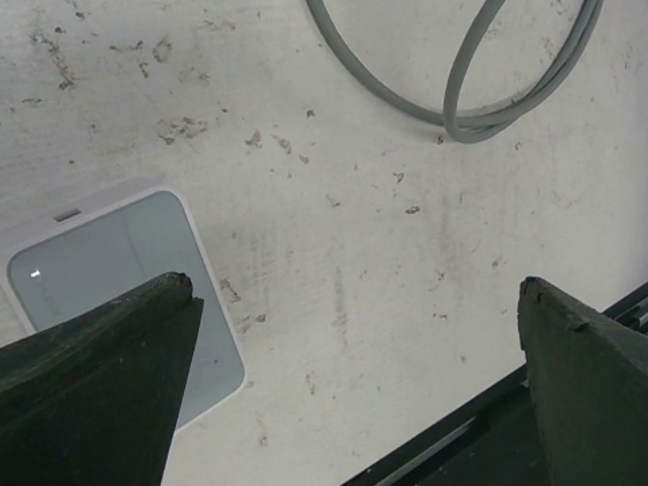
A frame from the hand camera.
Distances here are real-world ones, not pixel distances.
[request] Length of the straight line joining pixel (126, 190) and pixel (14, 156)?
[reply] 4.1 centimeters.
[request] whats closer to the camera pixel (238, 75) or pixel (394, 217)
[reply] Pixel (238, 75).
[request] Depth-wise, which is further back, pixel (365, 217) or pixel (33, 77)?
[reply] Pixel (365, 217).
[request] What's the camera's distance to pixel (100, 159)?
[reply] 23.5 centimeters.
